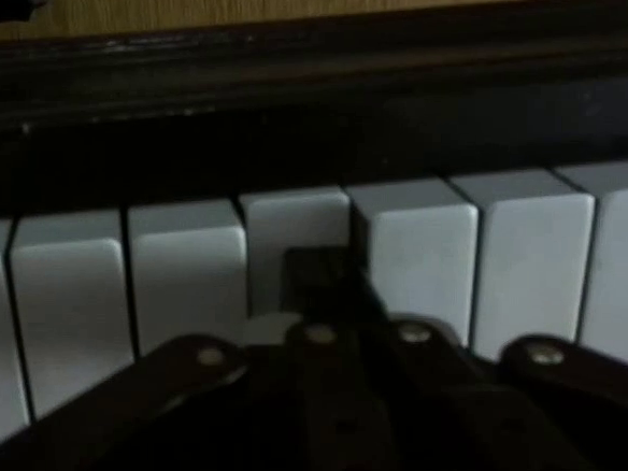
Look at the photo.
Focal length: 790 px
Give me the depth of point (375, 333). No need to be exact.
5 inches from the camera.
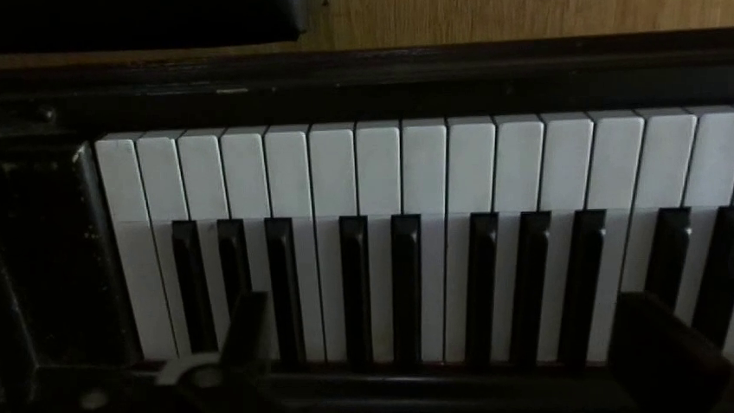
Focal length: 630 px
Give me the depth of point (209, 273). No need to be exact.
14 inches from the camera.
